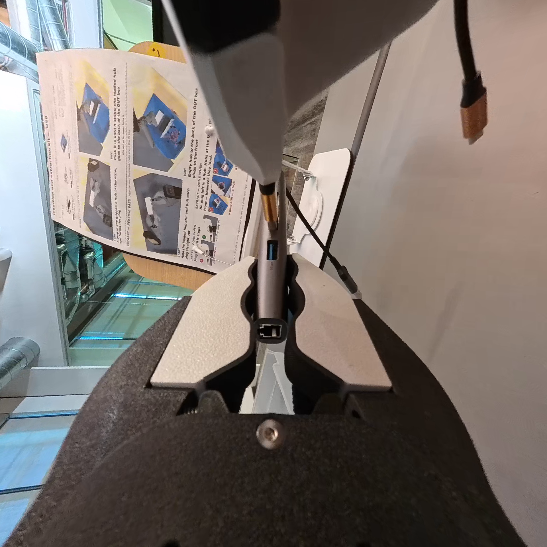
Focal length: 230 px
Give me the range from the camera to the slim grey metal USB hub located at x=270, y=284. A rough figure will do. 10 centimetres.
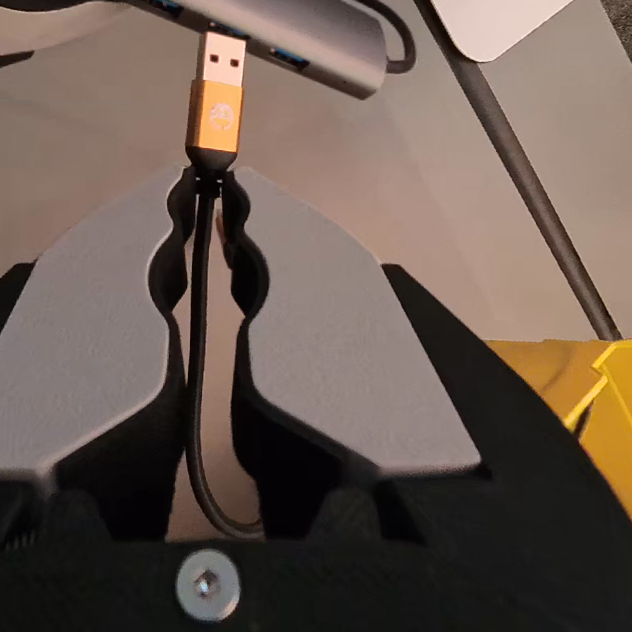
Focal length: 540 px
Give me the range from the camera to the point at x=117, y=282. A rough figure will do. 9 centimetres.
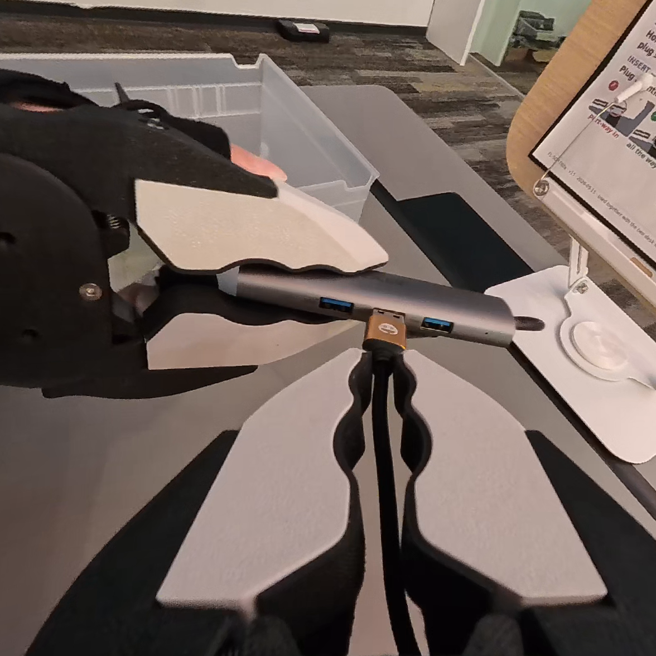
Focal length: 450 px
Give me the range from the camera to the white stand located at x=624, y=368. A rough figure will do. 41 centimetres.
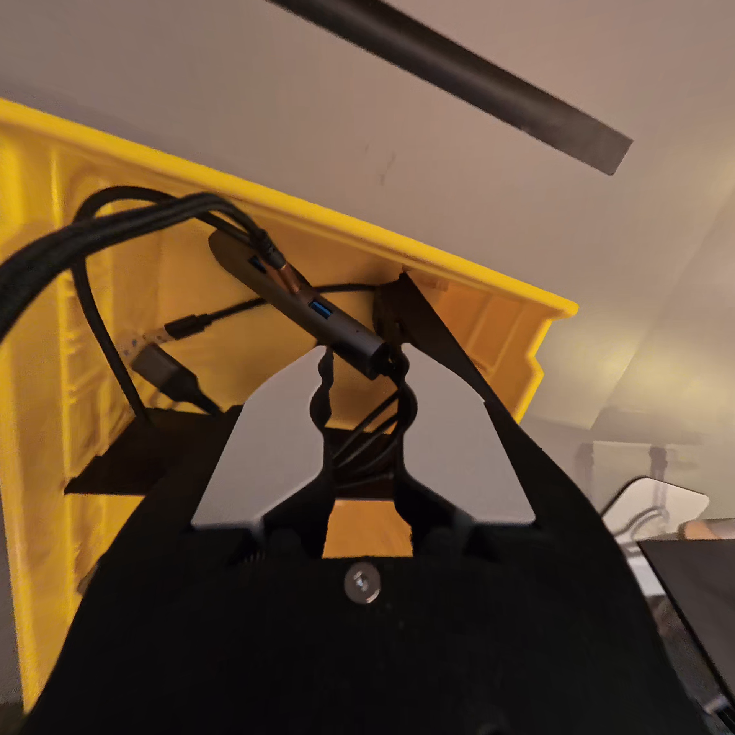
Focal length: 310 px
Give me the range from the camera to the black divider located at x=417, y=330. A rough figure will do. 17 centimetres.
